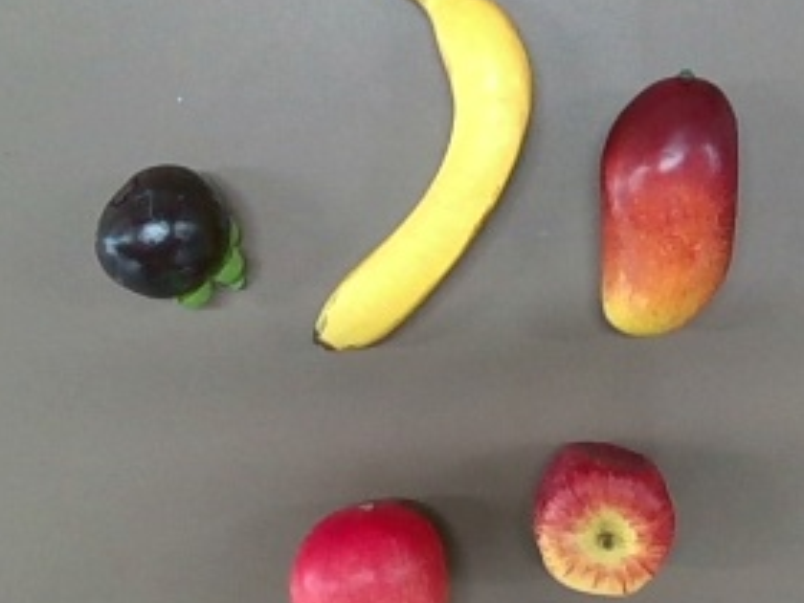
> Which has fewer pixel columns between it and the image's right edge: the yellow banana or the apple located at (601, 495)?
the apple
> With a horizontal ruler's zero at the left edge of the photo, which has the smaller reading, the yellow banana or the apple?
the yellow banana
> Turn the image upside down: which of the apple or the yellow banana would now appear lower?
the yellow banana
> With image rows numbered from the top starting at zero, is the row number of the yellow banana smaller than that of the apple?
yes
